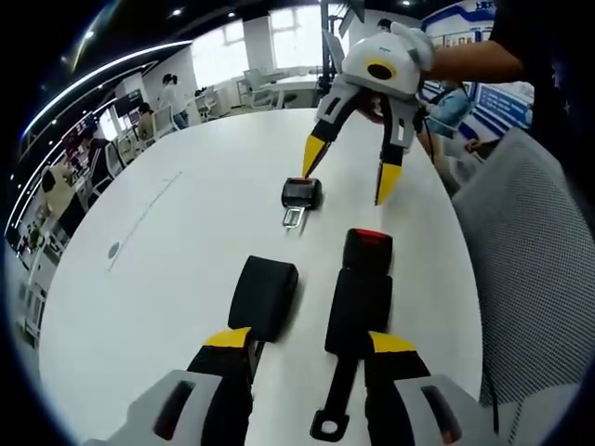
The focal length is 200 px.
Is the camera closer to the surface at (297, 260) than to the surface at (359, 151)?
yes
Is the surface at (400, 380) farther from the camera than the surface at (363, 310), or is it the other way around?
the surface at (363, 310)
Can you estimate how far the surface at (177, 206) is from the surface at (210, 118)? Measure in cm. Round it. Spell it out.
four hundred fifty-three centimetres
If I'm looking through this camera, how far away is the surface at (282, 113)? Measure in cm. Round it. Spell it out.
sixty-one centimetres
how much further is the surface at (210, 118) than the surface at (177, 206) from the cam
Measure in cm. Round it. Spell it out.
three hundred fourteen centimetres
